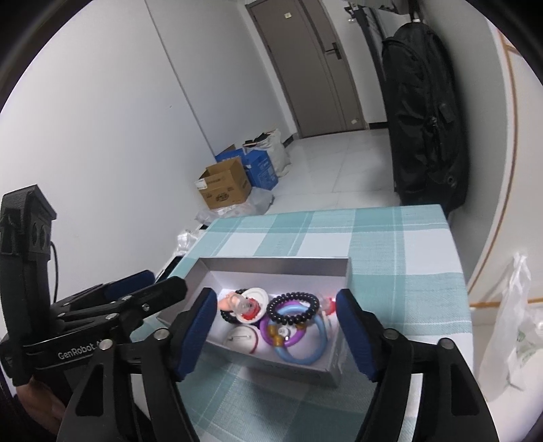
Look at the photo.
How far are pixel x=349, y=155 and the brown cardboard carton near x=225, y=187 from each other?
roughly 1068 mm
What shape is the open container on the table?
It is rectangular.
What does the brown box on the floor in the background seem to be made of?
It seems to be made of cardboard.
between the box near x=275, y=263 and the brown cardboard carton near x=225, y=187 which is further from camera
That would be the brown cardboard carton.
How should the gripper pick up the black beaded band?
Gently pinch its band
